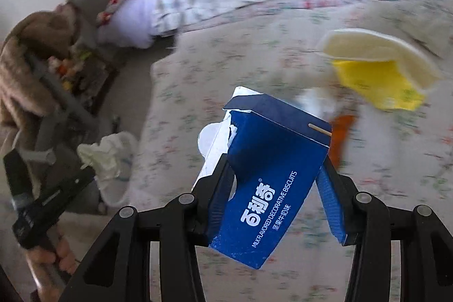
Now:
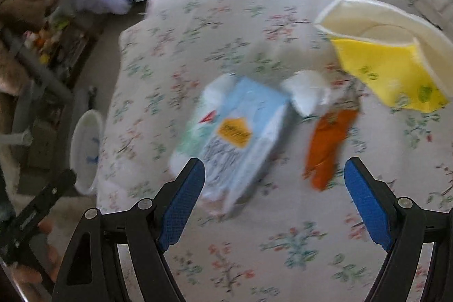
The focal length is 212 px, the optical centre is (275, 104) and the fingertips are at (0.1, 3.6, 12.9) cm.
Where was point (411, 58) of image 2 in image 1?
[394, 69]
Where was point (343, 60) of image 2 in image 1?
[341, 77]
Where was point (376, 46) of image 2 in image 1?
[366, 63]
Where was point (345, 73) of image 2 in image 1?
[344, 88]
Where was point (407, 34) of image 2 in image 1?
[390, 52]
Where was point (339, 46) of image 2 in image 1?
[338, 68]
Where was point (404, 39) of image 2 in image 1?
[387, 56]
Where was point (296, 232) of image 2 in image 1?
[312, 217]
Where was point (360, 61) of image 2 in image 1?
[355, 77]
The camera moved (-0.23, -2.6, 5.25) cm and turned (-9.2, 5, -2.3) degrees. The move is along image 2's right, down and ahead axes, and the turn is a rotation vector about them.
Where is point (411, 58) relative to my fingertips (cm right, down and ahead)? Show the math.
Match in image 1: (394, 69)
Lens distortion: too large to triangulate
Depth by eye ≈ 14.6 cm
Right of the camera ≈ 11.2 cm
Down from the camera ≈ -3.9 cm
From the fingertips = (right, down, depth) - fingertips = (11.2, -3.9, 14.6) - (0.1, 3.6, 12.9) = (11.1, -7.5, 1.7) cm
Would closing now pinch that exact spot? no
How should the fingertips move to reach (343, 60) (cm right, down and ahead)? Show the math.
Match in image 1: (341, 77)
Lens distortion: small
With the camera's turn undone = (341, 77) rotated by (9.2, -5, 2.3) degrees = (325, 45)
Shift in x = 325 - 343 = -18 px
Pixels from centre = 325 - 275 = 50 px
Depth = (focal length * move right - pixels from centre * move ahead) / shift = (212 * (-0.23) - 50 * 5.25) / (-18) = (-48.76 - 262.5) / (-18) = -311.26 / (-18) = 17.3 cm
Right of the camera ≈ 5.8 cm
Down from the camera ≈ -3.8 cm
From the fingertips = (right, down, depth) - fingertips = (5.8, -3.8, 17.3) - (0.1, 3.6, 12.9) = (5.7, -7.4, 4.4) cm
Would closing now pinch that exact spot? no
